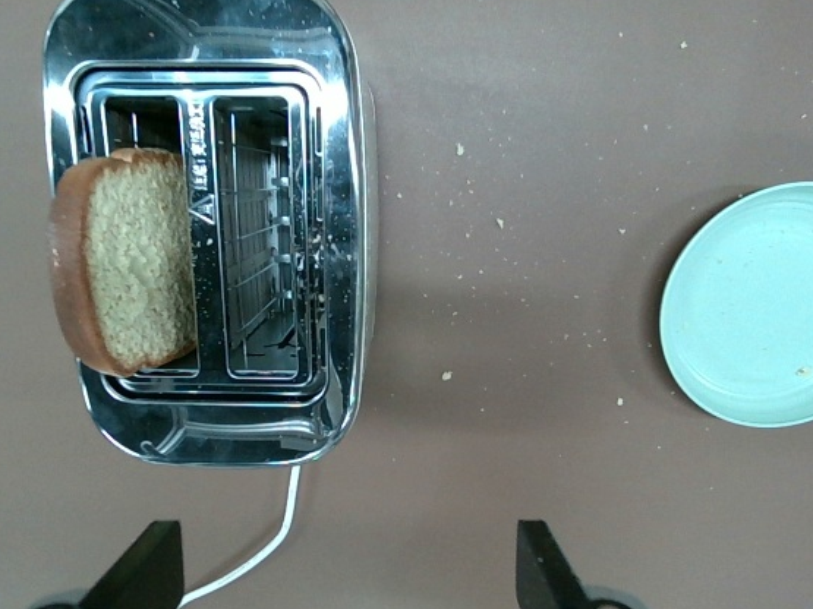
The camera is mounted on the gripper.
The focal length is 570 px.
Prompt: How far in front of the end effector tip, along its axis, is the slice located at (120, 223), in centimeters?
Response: 9.5 cm

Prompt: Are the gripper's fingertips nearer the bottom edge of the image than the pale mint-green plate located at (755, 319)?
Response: yes

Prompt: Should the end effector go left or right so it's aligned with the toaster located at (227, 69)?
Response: left

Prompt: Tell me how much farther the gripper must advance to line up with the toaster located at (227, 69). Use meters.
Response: 0.107 m

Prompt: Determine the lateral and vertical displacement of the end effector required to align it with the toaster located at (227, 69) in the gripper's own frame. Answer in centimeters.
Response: left by 6.2 cm and up by 16.7 cm

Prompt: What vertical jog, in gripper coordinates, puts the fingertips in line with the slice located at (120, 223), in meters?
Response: up by 0.097 m

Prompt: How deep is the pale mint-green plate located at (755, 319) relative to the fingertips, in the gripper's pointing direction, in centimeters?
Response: 30.4 cm

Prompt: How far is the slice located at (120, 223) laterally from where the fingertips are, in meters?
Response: left by 0.108 m

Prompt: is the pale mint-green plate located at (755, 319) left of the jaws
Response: no

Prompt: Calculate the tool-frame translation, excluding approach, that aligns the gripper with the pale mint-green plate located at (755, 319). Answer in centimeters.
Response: right by 31.3 cm and up by 3.5 cm

